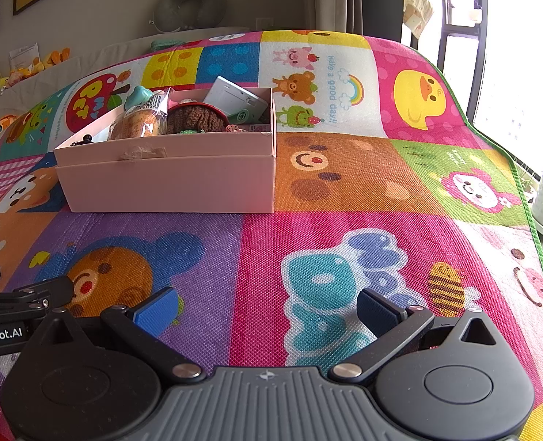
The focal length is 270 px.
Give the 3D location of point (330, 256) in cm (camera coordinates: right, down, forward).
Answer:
(4.1, 2.4, 18.4)

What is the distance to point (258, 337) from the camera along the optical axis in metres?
0.135

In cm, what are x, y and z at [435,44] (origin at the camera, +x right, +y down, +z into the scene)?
(188.4, -202.4, 221.9)

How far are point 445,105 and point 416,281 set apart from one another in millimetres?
418

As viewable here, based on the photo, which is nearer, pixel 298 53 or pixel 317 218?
pixel 317 218

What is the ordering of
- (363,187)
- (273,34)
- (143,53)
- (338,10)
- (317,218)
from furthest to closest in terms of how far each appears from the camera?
1. (143,53)
2. (338,10)
3. (273,34)
4. (363,187)
5. (317,218)

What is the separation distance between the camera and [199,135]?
0.180 metres

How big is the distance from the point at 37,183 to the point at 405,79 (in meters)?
0.607

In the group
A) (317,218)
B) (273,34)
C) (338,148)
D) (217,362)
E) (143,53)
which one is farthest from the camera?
(143,53)

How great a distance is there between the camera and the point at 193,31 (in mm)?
866

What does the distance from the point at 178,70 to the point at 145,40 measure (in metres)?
0.765

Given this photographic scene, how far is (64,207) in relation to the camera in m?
0.227

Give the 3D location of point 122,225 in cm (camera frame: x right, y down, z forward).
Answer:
(-12.5, 0.3, 20.6)

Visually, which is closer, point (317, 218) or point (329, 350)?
point (329, 350)

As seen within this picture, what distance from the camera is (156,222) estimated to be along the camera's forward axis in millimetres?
210

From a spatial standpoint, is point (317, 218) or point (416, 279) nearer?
point (416, 279)

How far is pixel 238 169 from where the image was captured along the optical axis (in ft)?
0.640

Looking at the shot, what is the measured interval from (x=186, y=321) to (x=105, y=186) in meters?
0.140

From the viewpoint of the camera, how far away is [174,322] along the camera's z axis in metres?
0.139

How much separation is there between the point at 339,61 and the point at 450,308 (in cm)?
40.5

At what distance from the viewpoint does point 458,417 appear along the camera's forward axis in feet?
0.113

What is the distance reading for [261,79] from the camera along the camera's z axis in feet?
1.268

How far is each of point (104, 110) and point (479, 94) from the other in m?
2.801
